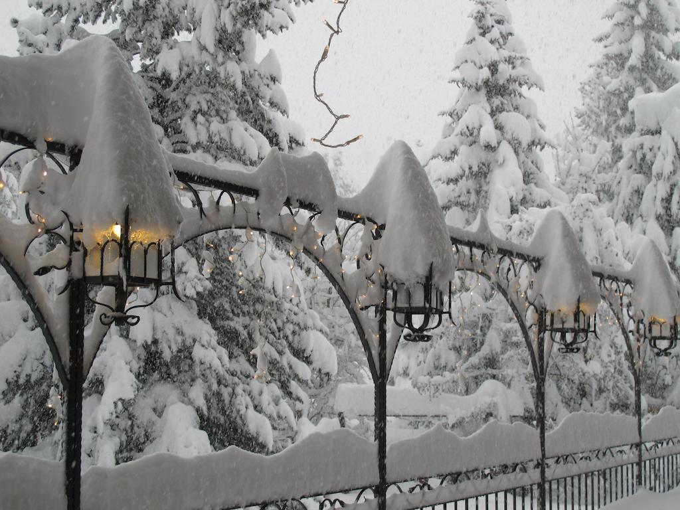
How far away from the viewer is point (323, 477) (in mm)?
3797

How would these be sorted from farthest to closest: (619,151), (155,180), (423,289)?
1. (619,151)
2. (423,289)
3. (155,180)

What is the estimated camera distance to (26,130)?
254cm

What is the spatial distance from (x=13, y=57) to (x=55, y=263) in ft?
2.63

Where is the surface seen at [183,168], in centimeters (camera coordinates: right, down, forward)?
(-74, -41, 324)

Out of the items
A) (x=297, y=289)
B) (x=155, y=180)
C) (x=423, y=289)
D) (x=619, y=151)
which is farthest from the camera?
(x=619, y=151)

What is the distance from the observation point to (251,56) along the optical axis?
8719 millimetres

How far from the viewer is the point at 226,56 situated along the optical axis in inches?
330

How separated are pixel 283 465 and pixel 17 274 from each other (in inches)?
68.4

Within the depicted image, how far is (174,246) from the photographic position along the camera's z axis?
9.48ft

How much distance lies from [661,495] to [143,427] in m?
5.77

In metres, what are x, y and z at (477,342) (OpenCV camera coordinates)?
(2.58, 1.65, 12.83)

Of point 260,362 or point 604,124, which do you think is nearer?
point 260,362

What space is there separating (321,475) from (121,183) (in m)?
2.14

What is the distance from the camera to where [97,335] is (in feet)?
9.34

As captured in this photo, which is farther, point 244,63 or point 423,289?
point 244,63

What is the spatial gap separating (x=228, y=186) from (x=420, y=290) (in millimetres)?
1231

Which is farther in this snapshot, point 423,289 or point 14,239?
point 423,289

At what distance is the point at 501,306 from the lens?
1209 centimetres

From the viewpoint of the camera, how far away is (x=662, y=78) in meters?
16.8

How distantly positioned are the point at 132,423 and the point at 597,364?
25.7 feet

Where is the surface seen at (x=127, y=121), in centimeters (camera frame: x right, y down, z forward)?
(-79, -49, 253)

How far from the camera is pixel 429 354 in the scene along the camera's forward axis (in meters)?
12.9
